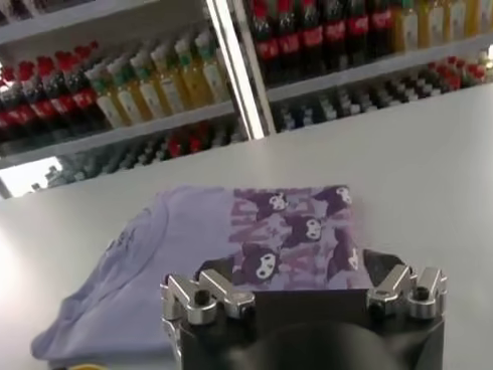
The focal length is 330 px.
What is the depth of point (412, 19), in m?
0.987
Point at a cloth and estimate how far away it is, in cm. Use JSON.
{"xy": [272, 236], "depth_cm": 34.0}
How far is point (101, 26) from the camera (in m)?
1.254
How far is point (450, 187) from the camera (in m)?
0.342
